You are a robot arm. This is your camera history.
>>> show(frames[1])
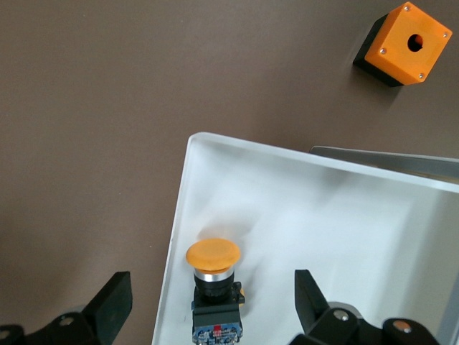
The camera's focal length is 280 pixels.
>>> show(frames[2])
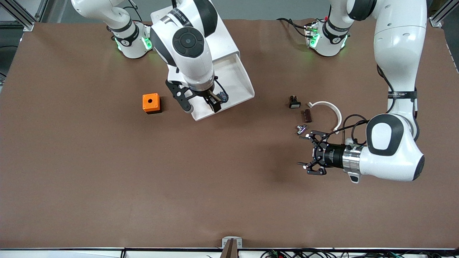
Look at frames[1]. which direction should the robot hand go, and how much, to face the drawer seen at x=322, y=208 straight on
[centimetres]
8.3 cm right; 2.6 cm up
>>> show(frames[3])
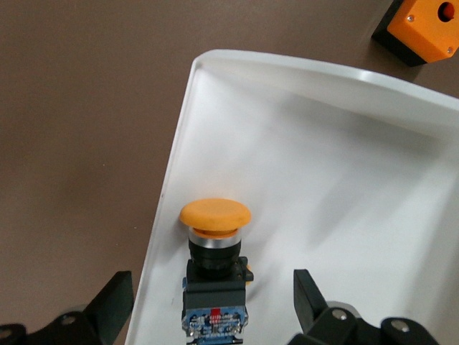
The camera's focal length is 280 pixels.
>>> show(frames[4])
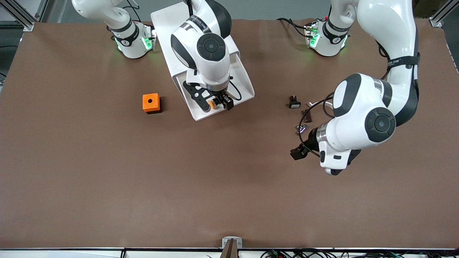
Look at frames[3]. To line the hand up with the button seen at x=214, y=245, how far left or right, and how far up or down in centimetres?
0.2 cm right; 2.5 cm up
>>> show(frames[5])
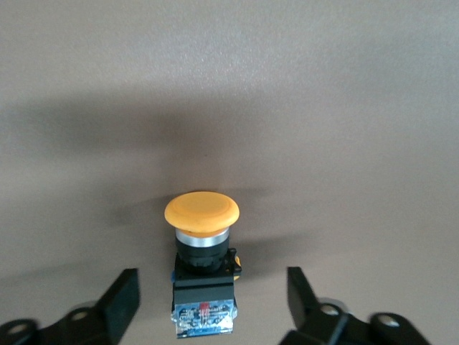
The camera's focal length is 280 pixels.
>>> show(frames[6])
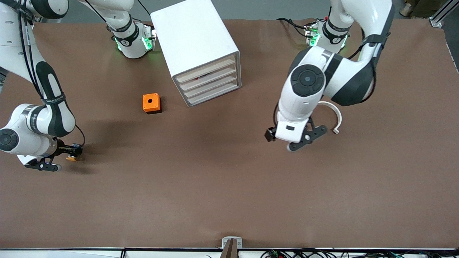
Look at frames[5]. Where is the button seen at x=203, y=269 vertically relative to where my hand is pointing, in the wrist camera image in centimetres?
1.2 cm up
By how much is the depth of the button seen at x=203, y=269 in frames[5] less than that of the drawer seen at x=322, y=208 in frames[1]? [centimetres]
7.4 cm
